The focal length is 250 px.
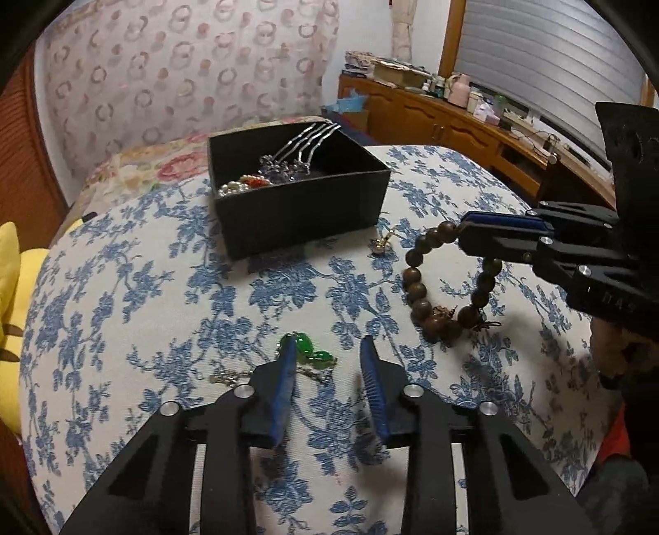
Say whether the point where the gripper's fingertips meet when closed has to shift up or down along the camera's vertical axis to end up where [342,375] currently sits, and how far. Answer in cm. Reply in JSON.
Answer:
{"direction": "down", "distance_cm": 1.9}

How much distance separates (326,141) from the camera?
0.25 metres

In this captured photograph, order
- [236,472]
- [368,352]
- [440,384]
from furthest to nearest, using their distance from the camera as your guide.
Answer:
[440,384] → [368,352] → [236,472]

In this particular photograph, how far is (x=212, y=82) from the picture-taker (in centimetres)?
127.8

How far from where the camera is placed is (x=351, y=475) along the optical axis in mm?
101

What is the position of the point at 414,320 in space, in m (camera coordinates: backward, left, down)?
(-0.162, -0.057, 0.027)

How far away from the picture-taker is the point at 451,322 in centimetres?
15.4

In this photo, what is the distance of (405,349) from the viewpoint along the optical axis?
0.488 feet

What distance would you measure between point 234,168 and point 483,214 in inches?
9.03

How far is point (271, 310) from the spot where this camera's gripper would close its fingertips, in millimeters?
48

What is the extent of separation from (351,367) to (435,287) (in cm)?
9.3

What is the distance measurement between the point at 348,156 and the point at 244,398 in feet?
0.72

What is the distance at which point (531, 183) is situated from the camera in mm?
859

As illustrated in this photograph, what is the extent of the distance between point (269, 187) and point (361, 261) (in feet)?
0.29

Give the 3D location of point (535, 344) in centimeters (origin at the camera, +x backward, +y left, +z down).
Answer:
(-15.5, -17.2, 5.3)

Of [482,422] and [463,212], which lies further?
[463,212]

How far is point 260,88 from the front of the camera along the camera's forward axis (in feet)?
4.89

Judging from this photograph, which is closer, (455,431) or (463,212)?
(455,431)

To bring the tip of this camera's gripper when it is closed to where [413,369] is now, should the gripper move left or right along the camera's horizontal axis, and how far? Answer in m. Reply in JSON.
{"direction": "right", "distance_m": 0.051}

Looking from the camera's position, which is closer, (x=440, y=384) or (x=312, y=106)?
(x=440, y=384)

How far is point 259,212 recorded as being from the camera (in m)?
0.15

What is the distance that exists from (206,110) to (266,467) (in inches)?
83.00

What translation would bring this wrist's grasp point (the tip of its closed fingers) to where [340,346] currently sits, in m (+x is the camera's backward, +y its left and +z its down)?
(-0.017, -0.007, 0.005)

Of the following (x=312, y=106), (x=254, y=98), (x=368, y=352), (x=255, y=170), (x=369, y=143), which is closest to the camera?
(x=368, y=352)

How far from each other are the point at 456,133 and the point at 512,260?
1445mm

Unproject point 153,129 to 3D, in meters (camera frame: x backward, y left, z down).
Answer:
(-1.290, 1.300, -1.116)

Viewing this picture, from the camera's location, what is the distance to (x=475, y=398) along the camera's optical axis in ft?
0.42
